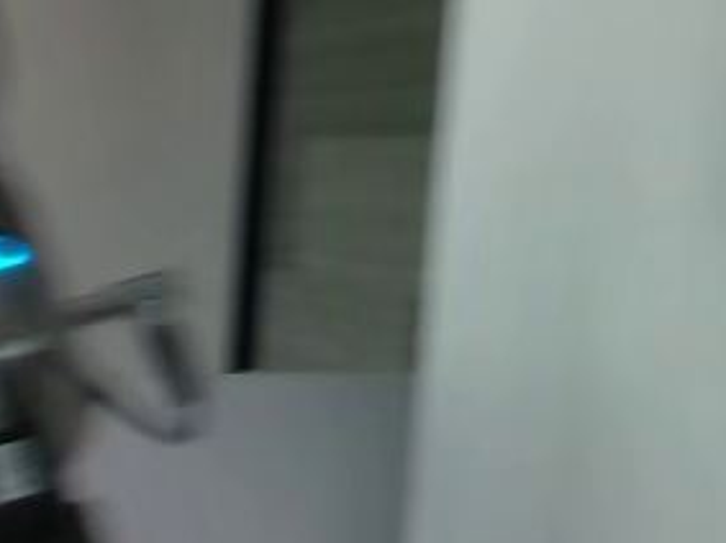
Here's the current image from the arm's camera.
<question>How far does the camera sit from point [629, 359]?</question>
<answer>About 59.1 cm</answer>
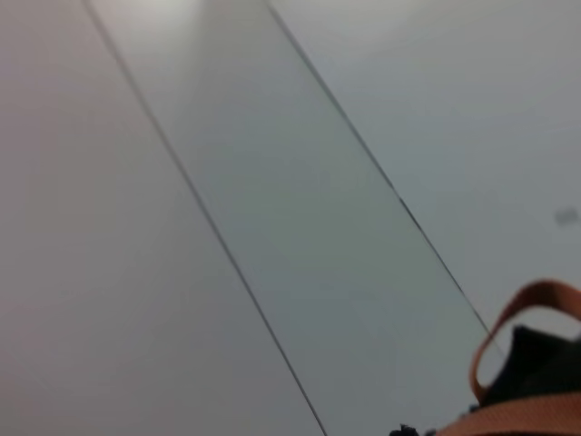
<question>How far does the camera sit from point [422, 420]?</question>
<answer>About 72.6 cm</answer>
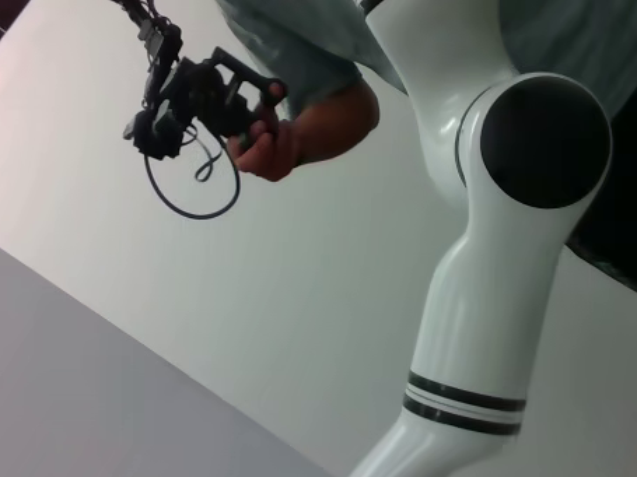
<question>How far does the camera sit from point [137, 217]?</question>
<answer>About 276.7 cm</answer>
